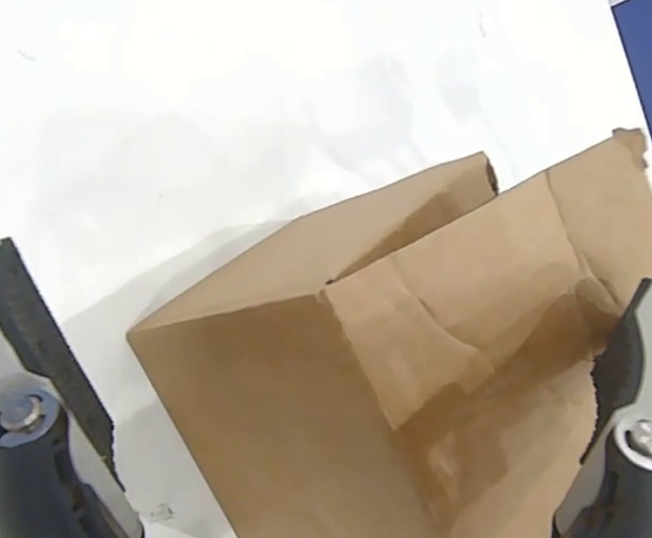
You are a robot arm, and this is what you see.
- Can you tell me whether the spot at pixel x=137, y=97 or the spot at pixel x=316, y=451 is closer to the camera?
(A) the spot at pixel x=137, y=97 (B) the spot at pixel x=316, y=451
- (B)
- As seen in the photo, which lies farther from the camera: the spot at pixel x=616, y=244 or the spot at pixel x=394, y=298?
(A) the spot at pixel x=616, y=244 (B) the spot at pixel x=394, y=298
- (A)
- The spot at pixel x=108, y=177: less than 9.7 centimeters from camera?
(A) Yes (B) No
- (B)
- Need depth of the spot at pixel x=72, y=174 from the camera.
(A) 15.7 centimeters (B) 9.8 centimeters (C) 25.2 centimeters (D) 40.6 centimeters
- (A)
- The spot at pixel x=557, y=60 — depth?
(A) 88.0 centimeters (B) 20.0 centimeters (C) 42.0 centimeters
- (C)
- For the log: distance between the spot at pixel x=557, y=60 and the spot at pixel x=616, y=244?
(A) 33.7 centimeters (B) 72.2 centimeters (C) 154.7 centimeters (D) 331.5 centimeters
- (A)
